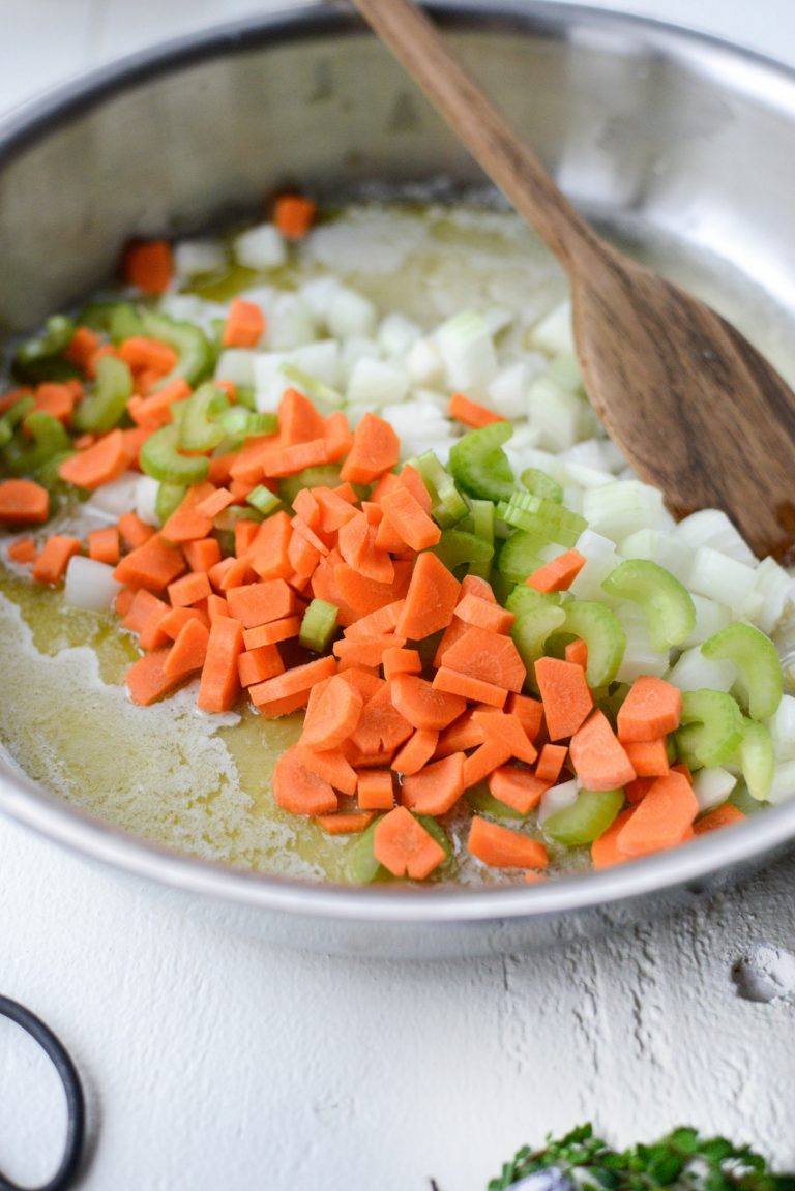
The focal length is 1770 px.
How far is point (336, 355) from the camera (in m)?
0.62
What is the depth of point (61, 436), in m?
0.60
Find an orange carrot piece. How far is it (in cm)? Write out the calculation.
Pixel: (660, 817)
Edges: (627, 855), (689, 782)
Size in the image = √((689 - 627)² + (855 - 782)²) = 96 px
True size ≈ 2.6 cm
Depth = focal length · true size / size in the image = 1770 · 2.6 / 96 = 47.9 cm
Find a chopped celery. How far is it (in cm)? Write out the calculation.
Pixel: (749, 665)
Edges: (727, 628), (776, 709)
Size in the image = √((776 - 727)² + (709 - 628)²) = 95 px
True size ≈ 2.7 cm
Depth = focal length · true size / size in the image = 1770 · 2.7 / 95 = 50.3 cm
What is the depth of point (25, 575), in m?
0.57
